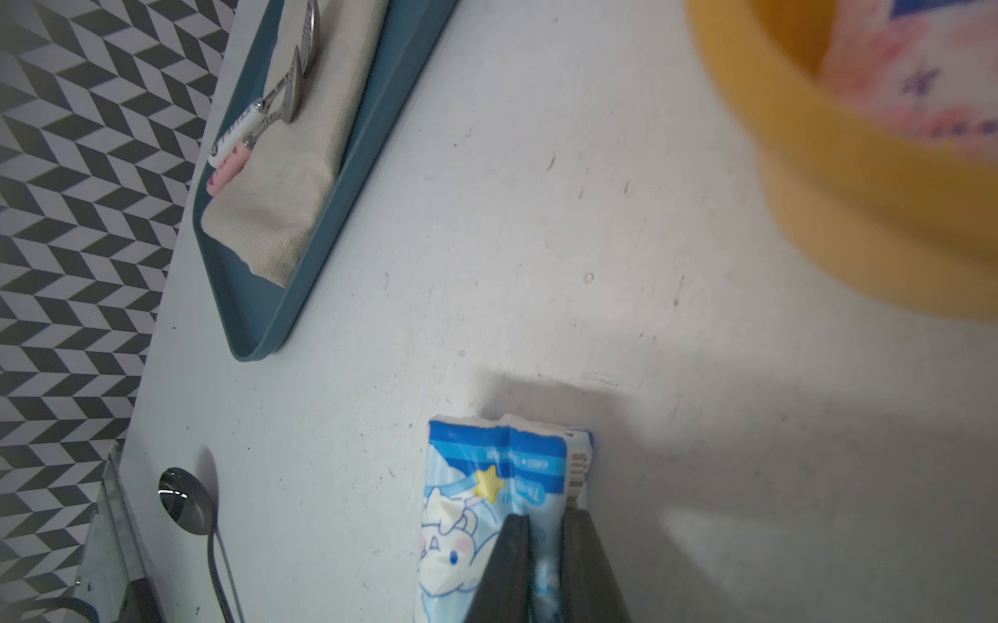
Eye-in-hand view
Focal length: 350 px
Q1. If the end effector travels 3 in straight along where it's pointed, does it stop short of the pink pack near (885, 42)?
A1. No

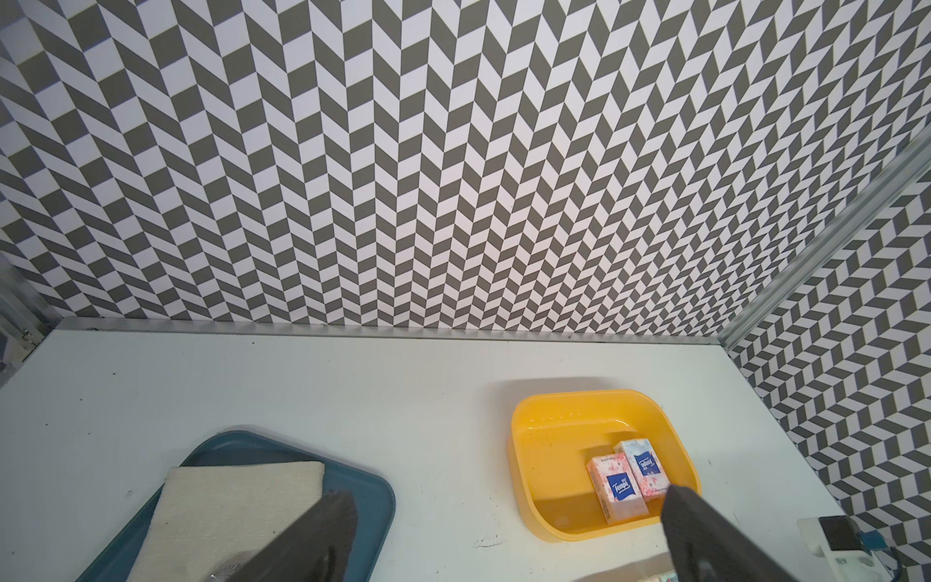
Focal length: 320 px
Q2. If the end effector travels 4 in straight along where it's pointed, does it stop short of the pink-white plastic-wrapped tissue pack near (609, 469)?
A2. Yes

